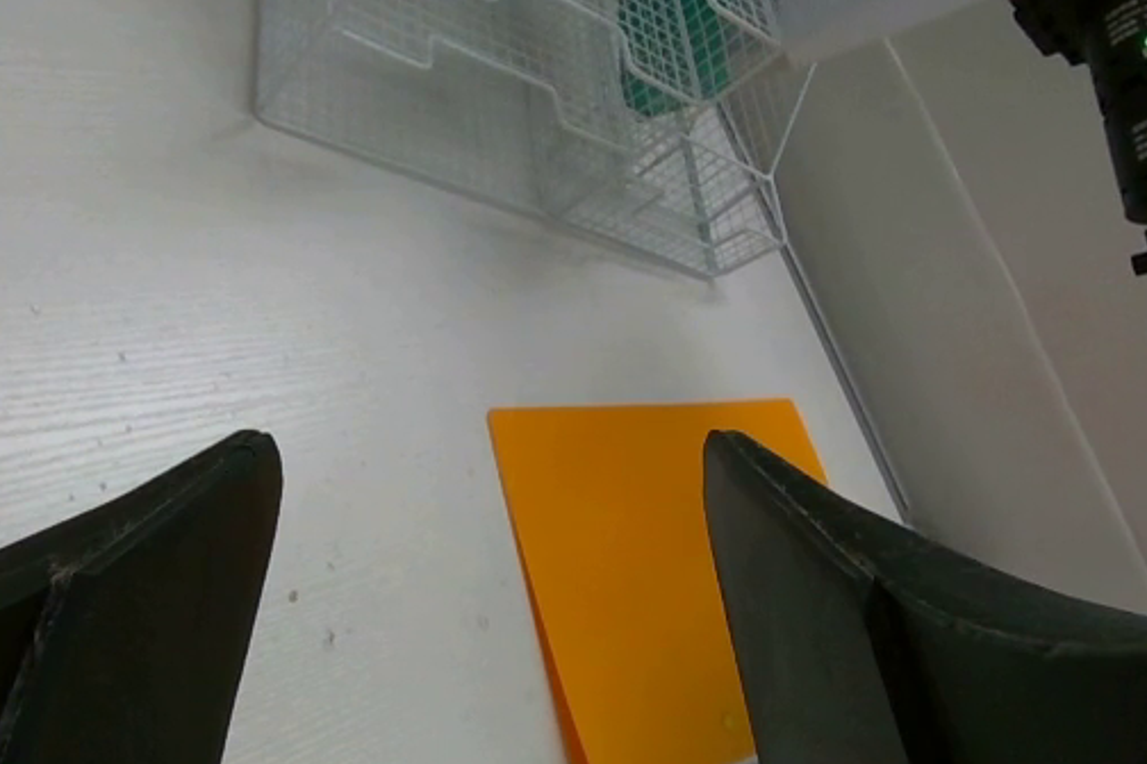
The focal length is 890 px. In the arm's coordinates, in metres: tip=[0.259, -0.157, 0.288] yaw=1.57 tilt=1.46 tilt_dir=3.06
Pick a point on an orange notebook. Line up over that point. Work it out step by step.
Orange notebook: at (599, 480)
Spot straight below the gripper: (74, 692)
Error right in the image ≈ 0.279 m
Error up in the image ≈ 0.157 m
Image right, in the arm's axes = (cos(yaw), sin(yaw)) = (cos(1.57), sin(1.57)) = (0.001, 1.000)
Image up, in the arm's axes = (-sin(yaw), cos(yaw)) = (-1.000, 0.001)
Move = error right · image right + error up · image up = 0.279 · (0.001, 1.000) + 0.157 · (-1.000, 0.001) = (-0.157, 0.279) m
Goal = tip + move = (0.259, -0.157) + (-0.157, 0.279) = (0.102, 0.122) m
Length of the move = √((-0.157)² + 0.279²) = 0.320 m
Lined up already (within 0.02 m)? 0.320 ≥ 0.02, so no
